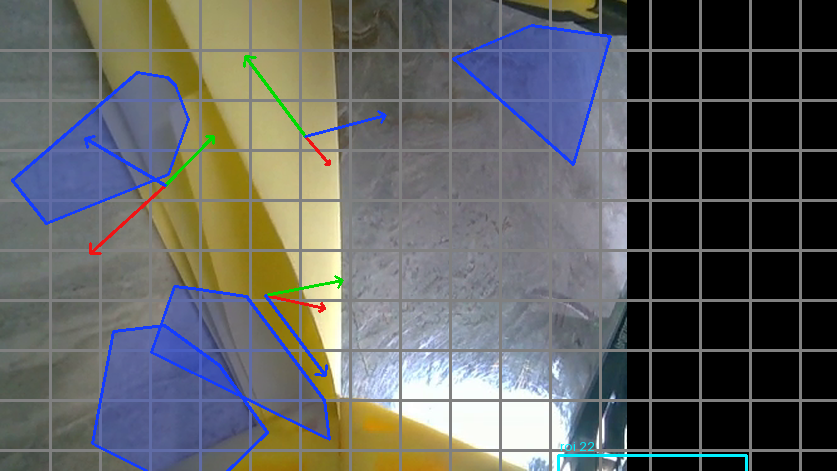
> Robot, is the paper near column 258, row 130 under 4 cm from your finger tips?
no
